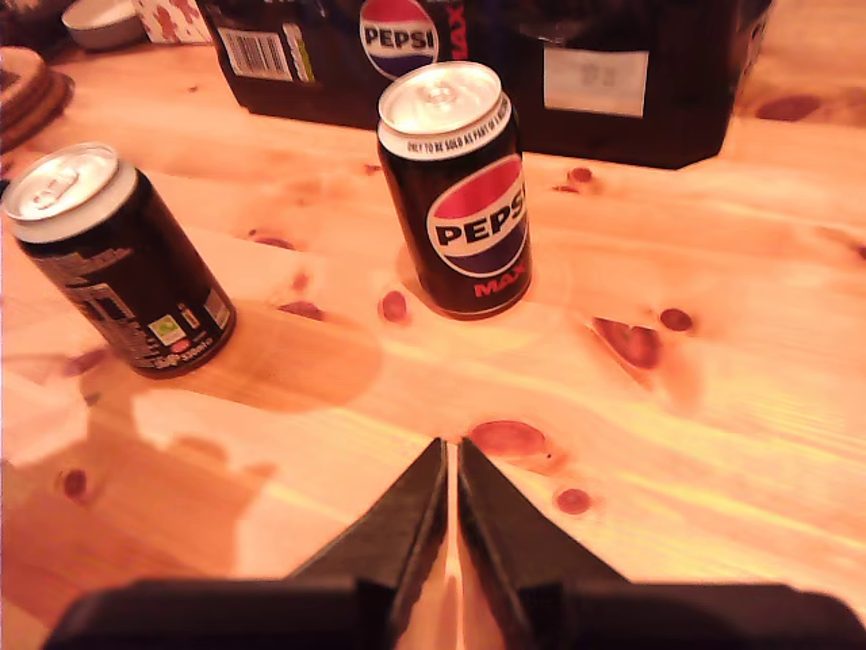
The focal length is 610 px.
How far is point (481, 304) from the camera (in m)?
0.317
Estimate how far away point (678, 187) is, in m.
0.365
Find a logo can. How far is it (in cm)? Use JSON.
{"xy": [452, 191], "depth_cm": 26.3}
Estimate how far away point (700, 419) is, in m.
0.268
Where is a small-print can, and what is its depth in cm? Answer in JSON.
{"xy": [114, 256], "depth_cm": 27.9}
